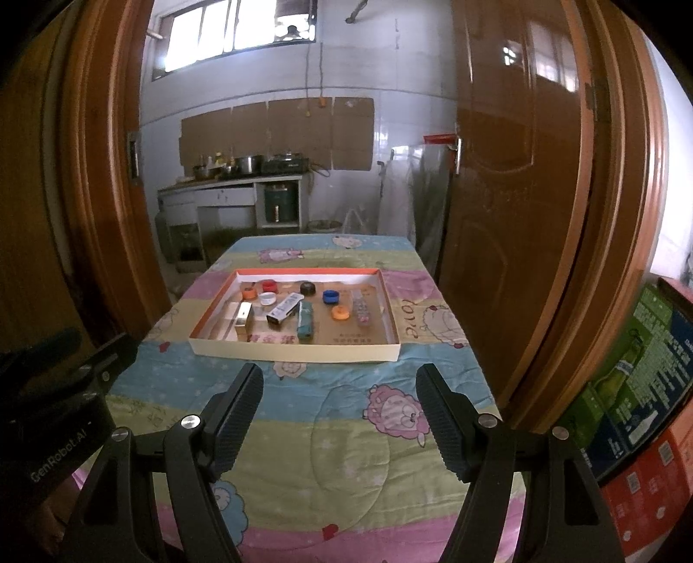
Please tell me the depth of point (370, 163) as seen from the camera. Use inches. 80.9 inches.
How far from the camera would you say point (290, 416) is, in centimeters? 27.5 centimeters.
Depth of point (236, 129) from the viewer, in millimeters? 1881 millimeters.
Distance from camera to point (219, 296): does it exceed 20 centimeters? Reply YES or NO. YES.
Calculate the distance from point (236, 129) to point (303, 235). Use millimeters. 1857 millimeters.
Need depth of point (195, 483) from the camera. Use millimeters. 48 millimeters.
